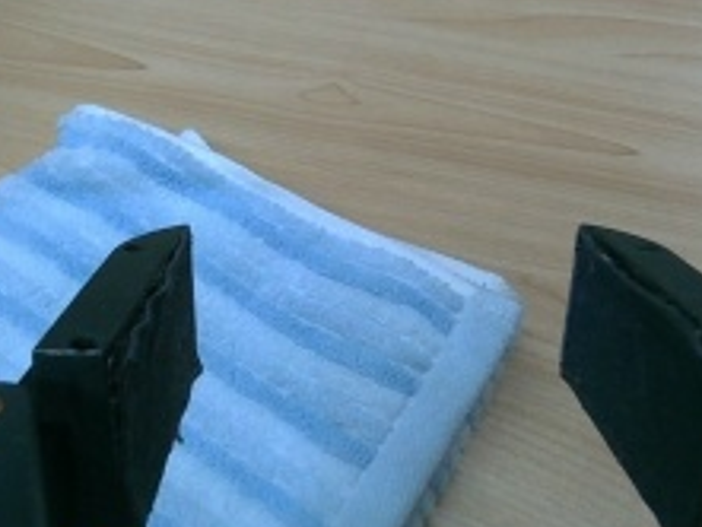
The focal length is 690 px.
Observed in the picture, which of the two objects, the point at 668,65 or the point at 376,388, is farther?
the point at 668,65

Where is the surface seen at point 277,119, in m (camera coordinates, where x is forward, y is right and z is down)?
(0.234, -0.025, -0.050)

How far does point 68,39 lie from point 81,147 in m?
0.095

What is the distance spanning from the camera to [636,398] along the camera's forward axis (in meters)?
0.086

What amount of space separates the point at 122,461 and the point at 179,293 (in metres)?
0.027

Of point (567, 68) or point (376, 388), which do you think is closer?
point (376, 388)

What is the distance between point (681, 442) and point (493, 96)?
175 mm

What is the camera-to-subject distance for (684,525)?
3.04 inches

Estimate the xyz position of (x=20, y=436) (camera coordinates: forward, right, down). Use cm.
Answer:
(6.2, -3.0, 1.6)

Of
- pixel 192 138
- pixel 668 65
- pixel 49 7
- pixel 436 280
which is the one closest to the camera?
pixel 436 280

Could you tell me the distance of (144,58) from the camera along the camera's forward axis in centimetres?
25.6

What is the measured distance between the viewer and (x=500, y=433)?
169 mm

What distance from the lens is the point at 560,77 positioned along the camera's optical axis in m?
0.238

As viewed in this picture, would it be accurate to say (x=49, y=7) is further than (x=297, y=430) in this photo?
Yes

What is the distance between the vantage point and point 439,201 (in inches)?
8.26

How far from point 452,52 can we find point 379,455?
6.22 inches

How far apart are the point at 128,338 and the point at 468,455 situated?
11.1 centimetres

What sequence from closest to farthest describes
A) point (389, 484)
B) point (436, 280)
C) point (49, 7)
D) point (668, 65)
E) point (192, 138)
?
point (389, 484) < point (436, 280) < point (192, 138) < point (668, 65) < point (49, 7)

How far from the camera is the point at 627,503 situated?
0.158 m

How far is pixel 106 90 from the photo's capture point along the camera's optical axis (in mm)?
247

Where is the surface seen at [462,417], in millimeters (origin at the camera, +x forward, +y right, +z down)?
(152, 24, 33)

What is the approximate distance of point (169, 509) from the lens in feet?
0.492

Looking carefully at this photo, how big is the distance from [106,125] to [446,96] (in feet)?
0.367
